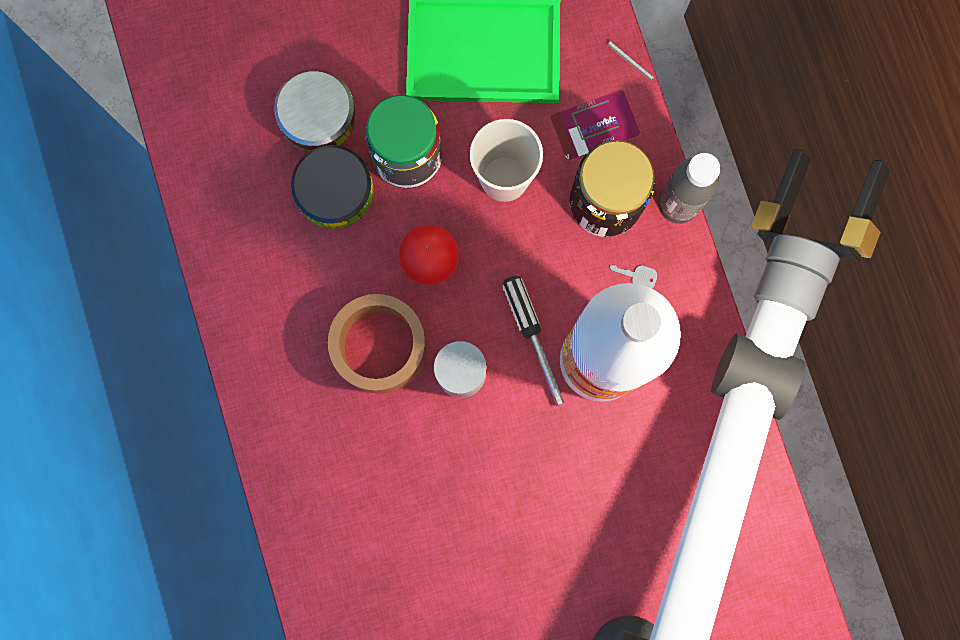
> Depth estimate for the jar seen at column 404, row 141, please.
113 cm
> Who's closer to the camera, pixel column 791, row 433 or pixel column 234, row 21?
pixel column 234, row 21
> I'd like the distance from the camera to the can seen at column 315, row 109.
121 cm
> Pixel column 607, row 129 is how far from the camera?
124 cm
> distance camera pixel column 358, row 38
126 cm
